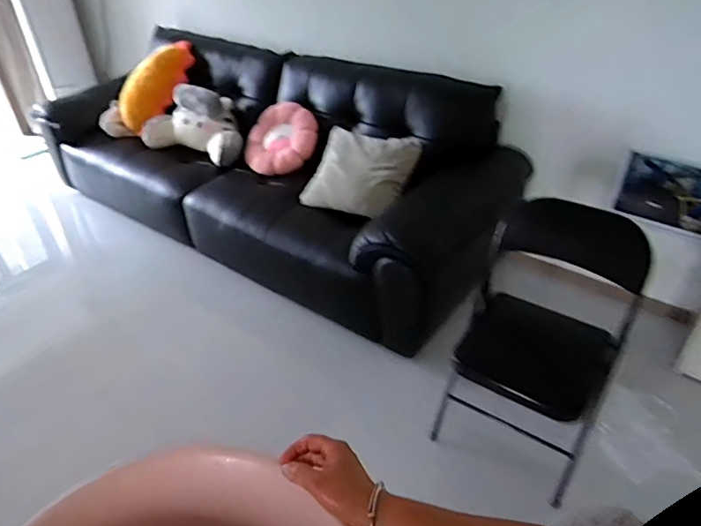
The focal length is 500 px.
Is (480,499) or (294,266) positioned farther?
(294,266)

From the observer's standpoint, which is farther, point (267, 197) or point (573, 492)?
point (267, 197)

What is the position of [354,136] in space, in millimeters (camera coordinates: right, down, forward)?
(15, -545, 2172)

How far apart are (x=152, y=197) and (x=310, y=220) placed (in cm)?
85.9

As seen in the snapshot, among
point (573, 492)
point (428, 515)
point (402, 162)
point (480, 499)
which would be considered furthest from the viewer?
point (402, 162)

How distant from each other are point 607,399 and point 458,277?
59.2 cm

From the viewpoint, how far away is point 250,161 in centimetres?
245.8

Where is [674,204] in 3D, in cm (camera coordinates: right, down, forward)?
(122.6, -22.3, 191.7)

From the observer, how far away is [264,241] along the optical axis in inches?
82.34

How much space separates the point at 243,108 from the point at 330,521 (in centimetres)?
244.2

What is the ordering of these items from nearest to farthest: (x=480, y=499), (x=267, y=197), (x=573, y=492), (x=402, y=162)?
(x=573, y=492), (x=480, y=499), (x=402, y=162), (x=267, y=197)

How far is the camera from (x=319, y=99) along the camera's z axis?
238.3cm

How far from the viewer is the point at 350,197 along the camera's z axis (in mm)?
2028

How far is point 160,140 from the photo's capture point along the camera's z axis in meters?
2.69

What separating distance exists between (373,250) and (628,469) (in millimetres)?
1020

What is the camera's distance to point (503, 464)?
1609 mm

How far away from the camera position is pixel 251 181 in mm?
2399

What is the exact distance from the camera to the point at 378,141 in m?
2.14

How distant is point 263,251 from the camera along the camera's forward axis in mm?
2126

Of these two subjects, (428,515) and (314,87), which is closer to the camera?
(428,515)

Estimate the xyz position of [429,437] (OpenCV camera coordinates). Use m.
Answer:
(0.268, 0.589, 1.710)

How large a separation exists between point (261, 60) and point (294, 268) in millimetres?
1240

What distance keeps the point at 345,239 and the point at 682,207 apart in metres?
1.28
